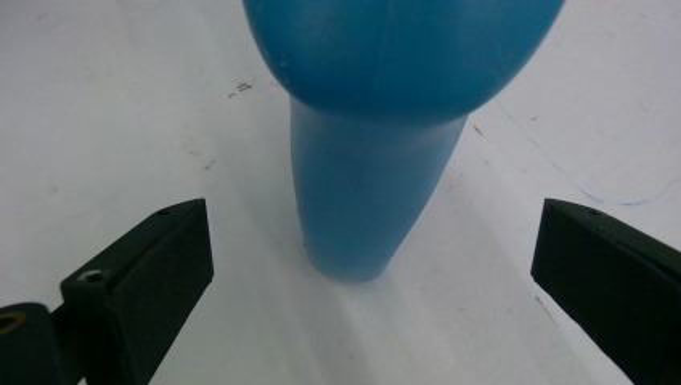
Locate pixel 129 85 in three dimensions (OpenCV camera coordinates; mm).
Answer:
(-137, -69, 226)

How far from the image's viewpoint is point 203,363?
0.16m

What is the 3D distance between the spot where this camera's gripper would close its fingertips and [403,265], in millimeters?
80

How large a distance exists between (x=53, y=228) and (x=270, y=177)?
0.390 feet

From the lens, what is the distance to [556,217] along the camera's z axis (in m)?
0.09

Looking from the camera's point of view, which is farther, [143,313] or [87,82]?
[87,82]

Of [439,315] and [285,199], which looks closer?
[439,315]

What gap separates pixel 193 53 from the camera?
0.781 feet

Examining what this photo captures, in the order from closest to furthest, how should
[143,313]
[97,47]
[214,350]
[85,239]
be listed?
[143,313], [214,350], [85,239], [97,47]

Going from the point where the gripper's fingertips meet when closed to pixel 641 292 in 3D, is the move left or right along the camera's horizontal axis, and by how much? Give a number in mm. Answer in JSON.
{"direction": "right", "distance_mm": 49}

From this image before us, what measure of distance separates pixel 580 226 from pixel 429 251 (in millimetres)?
108

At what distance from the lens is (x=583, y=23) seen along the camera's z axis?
10.10 inches

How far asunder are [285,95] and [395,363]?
0.548 feet

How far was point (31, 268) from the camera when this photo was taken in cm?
17.8

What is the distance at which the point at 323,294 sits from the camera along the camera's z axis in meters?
0.17

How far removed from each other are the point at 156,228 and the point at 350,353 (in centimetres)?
12.0

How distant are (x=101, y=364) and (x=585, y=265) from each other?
0.330 feet

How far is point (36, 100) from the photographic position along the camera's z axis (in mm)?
220

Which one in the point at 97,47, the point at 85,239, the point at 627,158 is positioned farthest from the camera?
the point at 97,47

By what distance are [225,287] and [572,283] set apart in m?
0.15

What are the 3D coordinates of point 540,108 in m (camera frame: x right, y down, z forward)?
(0.129, -0.054, 0.224)

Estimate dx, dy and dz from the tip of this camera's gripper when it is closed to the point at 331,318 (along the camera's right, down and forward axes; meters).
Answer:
(-0.013, 0.056, 0.059)

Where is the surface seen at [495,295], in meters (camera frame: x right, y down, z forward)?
(0.079, 0.053, 0.176)

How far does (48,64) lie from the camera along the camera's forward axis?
0.23 m

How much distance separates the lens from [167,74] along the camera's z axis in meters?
0.23

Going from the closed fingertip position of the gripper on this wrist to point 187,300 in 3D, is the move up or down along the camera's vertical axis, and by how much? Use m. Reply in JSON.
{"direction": "down", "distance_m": 0.019}

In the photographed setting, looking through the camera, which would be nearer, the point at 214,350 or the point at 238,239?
the point at 214,350
